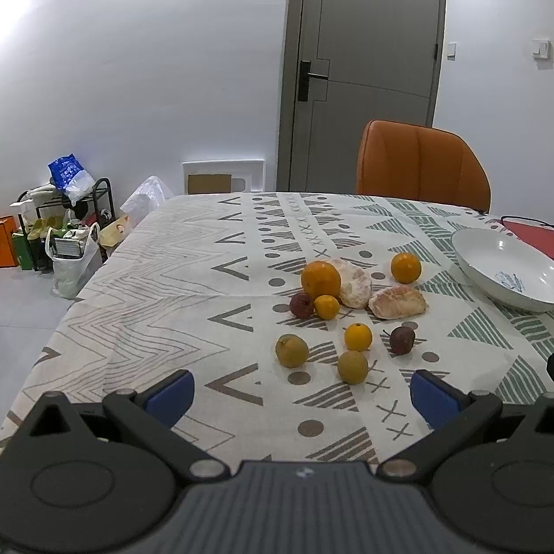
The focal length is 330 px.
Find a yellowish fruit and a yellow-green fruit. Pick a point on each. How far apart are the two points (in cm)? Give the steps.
Yellowish fruit: pixel (357, 337), depth: about 28.6 cm
Yellow-green fruit: pixel (290, 349), depth: about 26.3 cm
Gap across the image: about 5.8 cm
Depth gap = 28.6 - 26.3 = 2.3 cm
Total distance = sqrt(gap across the image^2 + depth gap^2) = sqrt(5.8^2 + 2.3^2) = 6.2 cm
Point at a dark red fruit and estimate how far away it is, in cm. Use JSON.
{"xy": [301, 303], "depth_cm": 31.8}
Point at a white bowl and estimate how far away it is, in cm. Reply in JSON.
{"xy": [514, 273], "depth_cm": 43.8}
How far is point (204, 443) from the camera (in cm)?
20.3
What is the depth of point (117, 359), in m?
0.253
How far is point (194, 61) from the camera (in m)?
1.333
